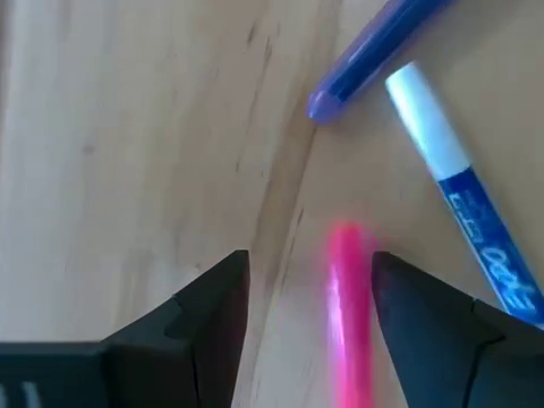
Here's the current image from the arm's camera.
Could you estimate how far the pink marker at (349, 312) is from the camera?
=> 0.113 m
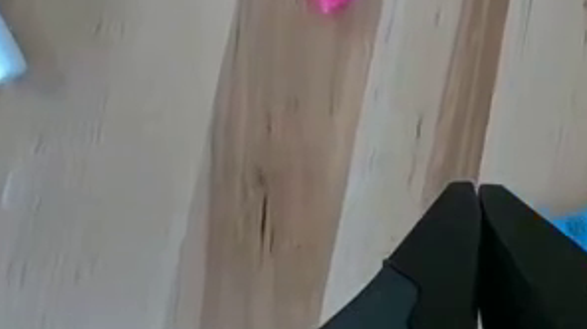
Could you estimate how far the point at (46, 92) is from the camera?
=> 0.190 m
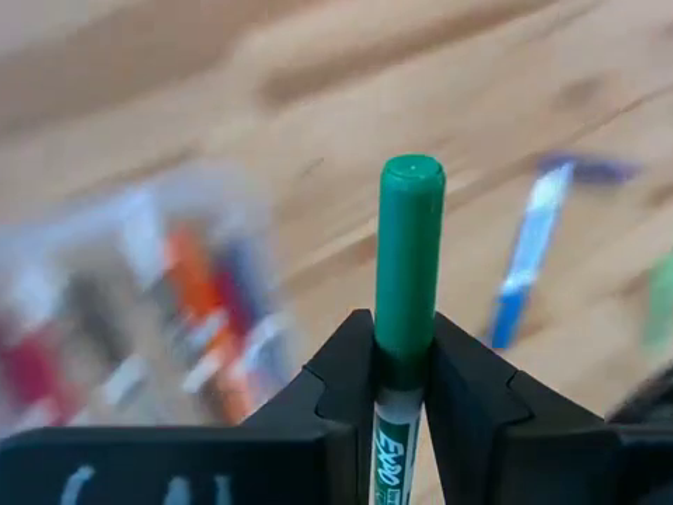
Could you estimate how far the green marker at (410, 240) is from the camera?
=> 0.075 m
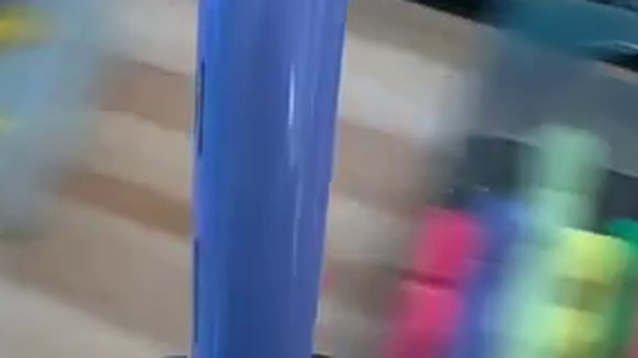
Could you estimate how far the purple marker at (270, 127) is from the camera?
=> 0.083 m
